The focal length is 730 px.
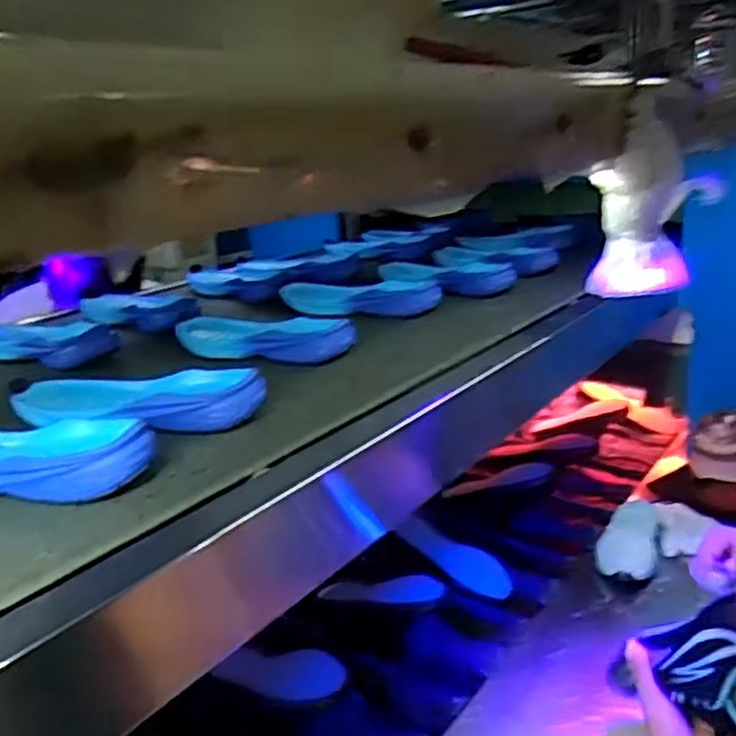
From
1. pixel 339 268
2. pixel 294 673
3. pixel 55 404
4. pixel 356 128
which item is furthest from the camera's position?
pixel 339 268

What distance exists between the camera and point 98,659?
75.8cm

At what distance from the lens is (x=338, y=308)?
40.49 inches

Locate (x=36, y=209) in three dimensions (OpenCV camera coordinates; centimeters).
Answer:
(-11.5, -5.5, 25.3)

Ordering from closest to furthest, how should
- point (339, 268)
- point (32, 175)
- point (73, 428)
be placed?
1. point (32, 175)
2. point (73, 428)
3. point (339, 268)

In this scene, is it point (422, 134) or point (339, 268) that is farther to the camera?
point (339, 268)

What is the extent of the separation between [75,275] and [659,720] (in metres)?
1.066

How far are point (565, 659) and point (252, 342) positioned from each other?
54.8 centimetres

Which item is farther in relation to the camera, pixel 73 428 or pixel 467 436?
pixel 467 436

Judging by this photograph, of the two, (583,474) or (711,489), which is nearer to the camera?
(711,489)

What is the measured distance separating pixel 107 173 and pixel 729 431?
1153 millimetres

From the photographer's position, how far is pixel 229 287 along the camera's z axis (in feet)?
3.899

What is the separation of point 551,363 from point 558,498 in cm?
58.1

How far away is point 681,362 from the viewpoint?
133.8cm

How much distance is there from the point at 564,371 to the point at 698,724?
0.450 metres

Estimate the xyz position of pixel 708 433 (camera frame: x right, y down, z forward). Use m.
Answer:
(0.560, 0.108, 1.198)

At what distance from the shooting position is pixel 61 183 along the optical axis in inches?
10.23

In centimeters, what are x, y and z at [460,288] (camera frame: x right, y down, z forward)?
(13.9, -11.9, 108.9)

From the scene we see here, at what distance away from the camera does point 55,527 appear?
0.518 m

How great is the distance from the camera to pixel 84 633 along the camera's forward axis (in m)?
0.756

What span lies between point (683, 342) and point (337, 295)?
68.2 cm

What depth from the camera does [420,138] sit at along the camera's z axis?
0.424 m

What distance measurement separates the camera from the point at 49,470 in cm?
54.8
